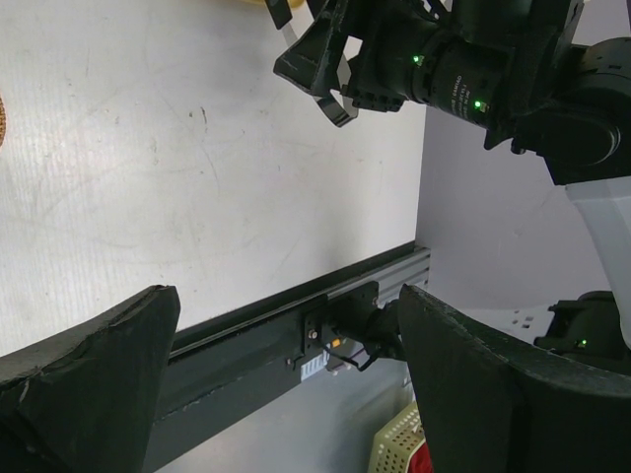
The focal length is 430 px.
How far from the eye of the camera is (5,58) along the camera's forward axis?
0.30m

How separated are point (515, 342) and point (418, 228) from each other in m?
0.85

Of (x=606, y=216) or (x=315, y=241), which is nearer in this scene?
(x=606, y=216)

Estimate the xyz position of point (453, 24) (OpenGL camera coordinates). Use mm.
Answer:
(90, 140, -288)

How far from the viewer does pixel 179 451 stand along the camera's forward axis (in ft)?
1.65

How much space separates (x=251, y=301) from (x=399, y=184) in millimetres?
365

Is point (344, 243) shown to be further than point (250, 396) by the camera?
Yes

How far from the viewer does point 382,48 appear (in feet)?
1.11

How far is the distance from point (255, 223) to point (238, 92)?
0.507ft

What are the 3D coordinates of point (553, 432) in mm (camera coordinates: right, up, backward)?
(34, -28, -63)

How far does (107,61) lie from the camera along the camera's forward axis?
361 mm

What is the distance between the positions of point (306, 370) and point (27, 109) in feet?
1.66

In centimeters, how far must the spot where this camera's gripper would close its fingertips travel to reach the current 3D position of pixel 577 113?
22.0

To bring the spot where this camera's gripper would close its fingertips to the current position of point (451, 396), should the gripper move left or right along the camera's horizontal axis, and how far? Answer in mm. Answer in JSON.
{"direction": "right", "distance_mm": 42}

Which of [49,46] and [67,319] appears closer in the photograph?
[49,46]

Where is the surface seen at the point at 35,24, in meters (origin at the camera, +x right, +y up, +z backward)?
(-0.216, 0.163, -0.315)

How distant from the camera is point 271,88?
19.92 inches

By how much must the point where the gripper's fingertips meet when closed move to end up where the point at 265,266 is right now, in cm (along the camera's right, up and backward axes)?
(-5.5, -1.9, -40.6)

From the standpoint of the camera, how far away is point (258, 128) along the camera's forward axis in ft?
1.65

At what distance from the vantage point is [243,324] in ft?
1.81

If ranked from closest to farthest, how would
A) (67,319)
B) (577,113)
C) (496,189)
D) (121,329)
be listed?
(121,329) → (577,113) → (67,319) → (496,189)

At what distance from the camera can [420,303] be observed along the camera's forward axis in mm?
127

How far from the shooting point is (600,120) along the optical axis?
10.06 inches

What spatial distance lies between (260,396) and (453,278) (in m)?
0.49

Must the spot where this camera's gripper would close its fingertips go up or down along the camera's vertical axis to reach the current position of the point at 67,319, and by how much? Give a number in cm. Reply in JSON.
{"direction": "down", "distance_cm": 5.6}

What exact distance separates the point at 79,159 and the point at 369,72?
0.26m

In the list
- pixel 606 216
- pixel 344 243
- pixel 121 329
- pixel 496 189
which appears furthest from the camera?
pixel 496 189
